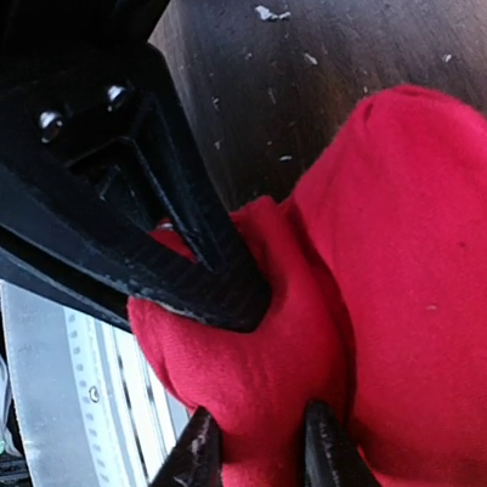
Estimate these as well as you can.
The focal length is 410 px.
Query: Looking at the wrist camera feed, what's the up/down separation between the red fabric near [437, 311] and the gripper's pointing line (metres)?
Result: 0.041 meters up.
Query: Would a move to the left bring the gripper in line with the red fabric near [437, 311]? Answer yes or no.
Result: No.
